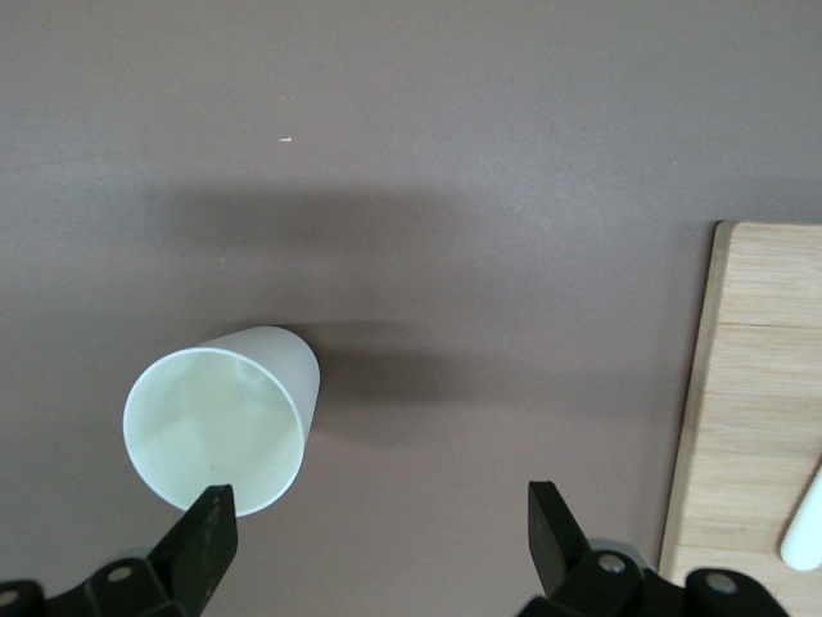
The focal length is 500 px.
fingertip distance (the wooden cutting board at column 752, row 429):
21.9 cm.
the cup at column 221, row 411 L-R distance from jaws:
Left by 9.1 cm.
axial distance tip to the cup at column 221, row 411:
10.0 cm.
